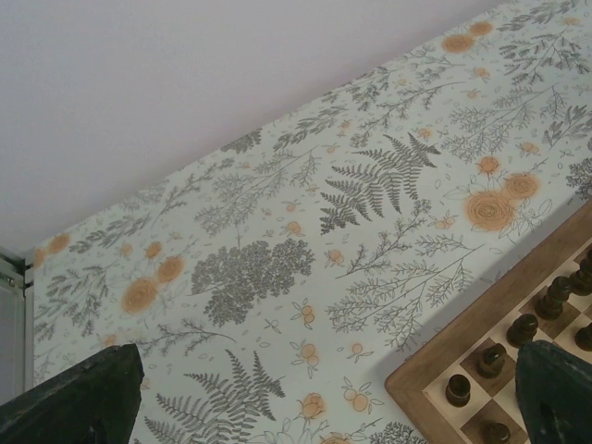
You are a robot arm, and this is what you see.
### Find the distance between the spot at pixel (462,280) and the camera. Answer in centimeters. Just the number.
34.0

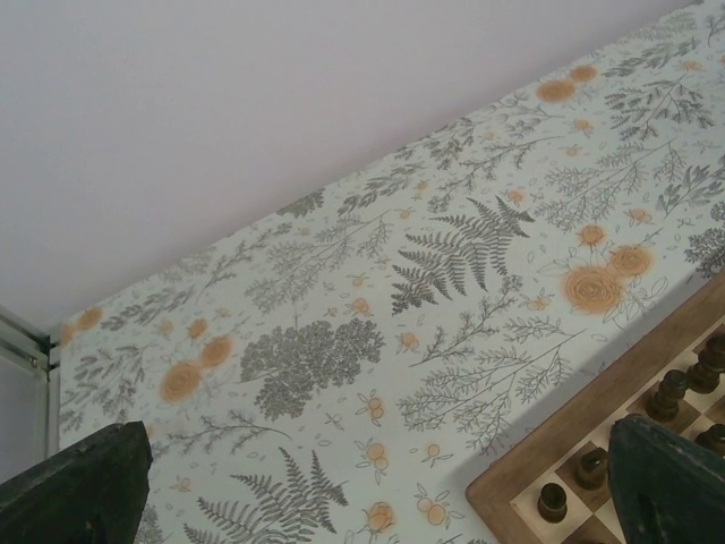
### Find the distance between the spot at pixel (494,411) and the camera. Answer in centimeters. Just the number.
35.4

